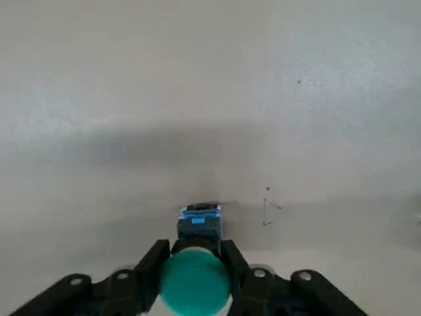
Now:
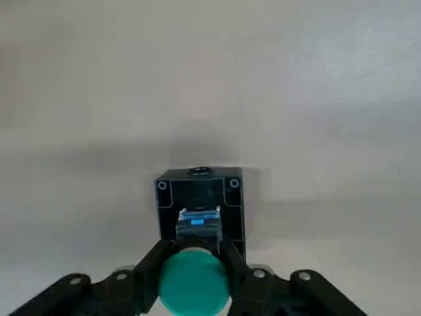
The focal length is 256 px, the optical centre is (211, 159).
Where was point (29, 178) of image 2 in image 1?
out of view
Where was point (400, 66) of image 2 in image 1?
[53, 205]
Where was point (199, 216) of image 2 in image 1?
moved
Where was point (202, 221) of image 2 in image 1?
moved
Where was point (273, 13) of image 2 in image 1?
out of view
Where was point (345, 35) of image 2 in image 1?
[1, 176]
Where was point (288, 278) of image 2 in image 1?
on the gripper
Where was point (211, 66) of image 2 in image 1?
out of view
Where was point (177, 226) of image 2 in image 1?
moved
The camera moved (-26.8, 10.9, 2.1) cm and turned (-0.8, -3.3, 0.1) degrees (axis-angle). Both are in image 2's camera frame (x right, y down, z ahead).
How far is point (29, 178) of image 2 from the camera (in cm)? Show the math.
In image 1: out of view, so can't triangulate
Estimated depth: about 25.7 cm
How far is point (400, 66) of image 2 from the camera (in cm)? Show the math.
In image 1: (53, 205)
Lens distortion: small
Without the rotation = (53, 205) rotated by (0.8, 3.3, -0.1) degrees = (73, 200)
Shift in x = 73 - 400 = -327 px
Pixels from centre = 73 - 211 = -138 px
Depth = (focal length * move right - pixels from centre * move ahead) / shift = (256 * (-26.8) - (-138) * 2.1) / (-327) = (-6860.8 - (-289.8)) / (-327) = -6571 / (-327) = 20.1 cm
